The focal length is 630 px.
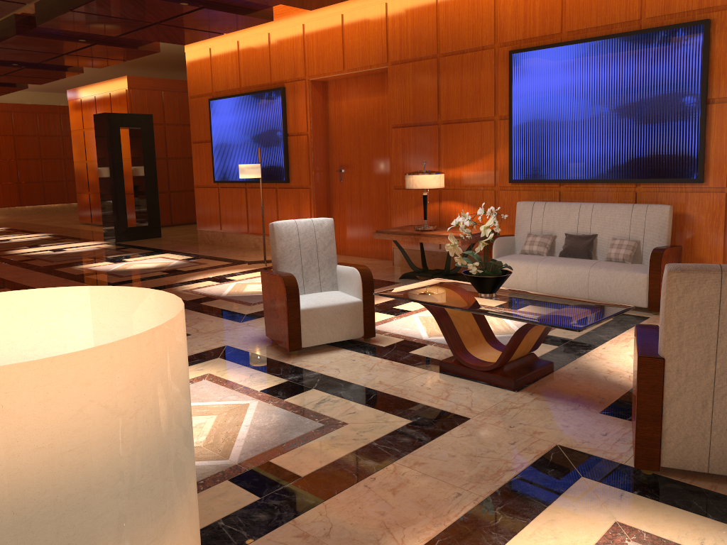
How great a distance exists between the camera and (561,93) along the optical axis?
21.6 ft

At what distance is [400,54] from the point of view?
8023 mm

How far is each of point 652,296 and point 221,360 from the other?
3709 mm

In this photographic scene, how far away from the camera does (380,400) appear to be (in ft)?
12.3

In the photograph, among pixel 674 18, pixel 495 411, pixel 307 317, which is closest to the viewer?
pixel 495 411

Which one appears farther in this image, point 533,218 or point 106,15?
point 106,15

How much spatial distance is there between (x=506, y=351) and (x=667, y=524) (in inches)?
60.5

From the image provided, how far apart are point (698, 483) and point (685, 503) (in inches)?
7.9

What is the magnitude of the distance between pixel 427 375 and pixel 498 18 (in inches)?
181

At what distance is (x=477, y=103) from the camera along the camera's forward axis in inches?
289

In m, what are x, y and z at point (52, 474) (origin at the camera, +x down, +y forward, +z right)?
(0.18, 0.49, -0.24)

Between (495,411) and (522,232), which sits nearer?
(495,411)

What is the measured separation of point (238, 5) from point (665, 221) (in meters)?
5.48

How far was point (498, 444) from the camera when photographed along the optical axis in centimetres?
313

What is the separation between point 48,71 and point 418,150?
790 centimetres

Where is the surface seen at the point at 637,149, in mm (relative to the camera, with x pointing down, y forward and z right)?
(-955, 6127, 2666)

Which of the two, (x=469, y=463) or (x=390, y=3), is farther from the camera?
(x=390, y=3)

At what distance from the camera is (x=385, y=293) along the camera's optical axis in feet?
14.5

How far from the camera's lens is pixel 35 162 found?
2193 centimetres

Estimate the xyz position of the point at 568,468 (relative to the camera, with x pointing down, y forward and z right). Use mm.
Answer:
(1009, 2866, 933)

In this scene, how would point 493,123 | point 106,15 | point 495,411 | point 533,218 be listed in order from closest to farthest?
point 495,411, point 533,218, point 493,123, point 106,15

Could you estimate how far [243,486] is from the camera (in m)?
2.79

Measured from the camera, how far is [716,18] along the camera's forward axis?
558cm
